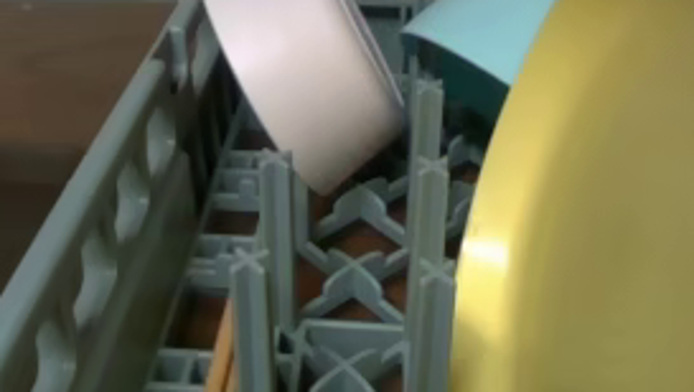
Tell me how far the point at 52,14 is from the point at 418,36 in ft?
1.174

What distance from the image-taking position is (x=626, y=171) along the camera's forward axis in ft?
0.817

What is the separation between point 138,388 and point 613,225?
165 millimetres

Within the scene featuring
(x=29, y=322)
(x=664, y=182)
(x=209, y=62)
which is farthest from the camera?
(x=209, y=62)

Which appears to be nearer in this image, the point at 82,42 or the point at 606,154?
the point at 606,154

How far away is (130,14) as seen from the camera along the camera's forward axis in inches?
22.99

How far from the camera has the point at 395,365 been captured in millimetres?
309

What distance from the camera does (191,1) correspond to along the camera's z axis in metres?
0.358

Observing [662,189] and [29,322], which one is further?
[662,189]

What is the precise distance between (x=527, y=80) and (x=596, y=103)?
2.9cm

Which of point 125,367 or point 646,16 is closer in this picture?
point 646,16

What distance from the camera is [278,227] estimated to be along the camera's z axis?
0.288 m

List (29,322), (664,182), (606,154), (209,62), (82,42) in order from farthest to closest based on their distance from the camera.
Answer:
(82,42) → (209,62) → (606,154) → (664,182) → (29,322)

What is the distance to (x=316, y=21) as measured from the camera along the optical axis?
312mm

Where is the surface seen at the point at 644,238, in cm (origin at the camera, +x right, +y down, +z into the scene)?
(8.2, 1.1, 23.4)

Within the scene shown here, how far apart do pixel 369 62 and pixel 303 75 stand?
0.098 ft

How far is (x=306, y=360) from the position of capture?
1.008 feet

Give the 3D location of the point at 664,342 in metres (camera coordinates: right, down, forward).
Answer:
(0.079, 0.036, 0.214)

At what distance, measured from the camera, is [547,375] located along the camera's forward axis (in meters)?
0.267

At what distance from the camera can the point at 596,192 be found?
10.34 inches

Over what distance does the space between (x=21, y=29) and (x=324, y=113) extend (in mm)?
340

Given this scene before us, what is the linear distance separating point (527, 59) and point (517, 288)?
79 millimetres

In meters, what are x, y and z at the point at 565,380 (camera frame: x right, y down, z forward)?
(0.065, 0.055, 0.257)
